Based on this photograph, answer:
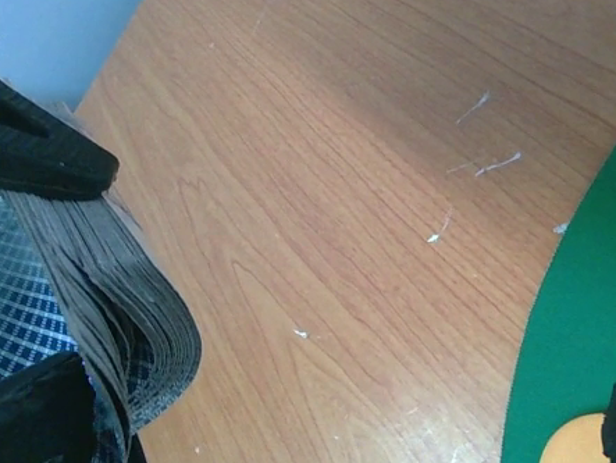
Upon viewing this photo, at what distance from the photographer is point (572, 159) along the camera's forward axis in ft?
0.647

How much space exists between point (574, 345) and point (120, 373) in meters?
0.154

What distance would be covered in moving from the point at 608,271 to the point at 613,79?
72 mm

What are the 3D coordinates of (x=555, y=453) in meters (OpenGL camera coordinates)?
(0.082, -0.074, -0.179)

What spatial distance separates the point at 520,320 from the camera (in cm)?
19.9

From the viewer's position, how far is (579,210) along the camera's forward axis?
0.191 m

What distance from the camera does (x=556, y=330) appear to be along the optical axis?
188mm

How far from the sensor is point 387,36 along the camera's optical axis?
0.272 meters

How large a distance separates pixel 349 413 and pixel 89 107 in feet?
1.235

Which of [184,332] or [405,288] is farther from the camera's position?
[405,288]

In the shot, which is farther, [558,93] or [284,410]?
[284,410]

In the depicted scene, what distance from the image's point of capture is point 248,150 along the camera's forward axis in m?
0.327

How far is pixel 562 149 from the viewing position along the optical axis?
0.200 meters

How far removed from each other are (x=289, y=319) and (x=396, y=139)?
0.103 meters

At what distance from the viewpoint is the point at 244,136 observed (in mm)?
333

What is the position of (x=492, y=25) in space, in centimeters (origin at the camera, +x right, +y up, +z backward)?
(8.2, 9.2, -23.2)

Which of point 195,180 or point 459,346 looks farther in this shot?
point 195,180

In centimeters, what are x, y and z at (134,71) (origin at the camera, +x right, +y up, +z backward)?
(-14.2, 13.1, -44.8)

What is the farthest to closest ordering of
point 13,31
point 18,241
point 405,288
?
1. point 13,31
2. point 405,288
3. point 18,241

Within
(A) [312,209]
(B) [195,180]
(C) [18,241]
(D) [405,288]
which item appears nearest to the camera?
(C) [18,241]

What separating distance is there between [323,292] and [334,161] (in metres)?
0.067

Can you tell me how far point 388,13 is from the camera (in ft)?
0.901

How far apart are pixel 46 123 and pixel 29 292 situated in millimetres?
38
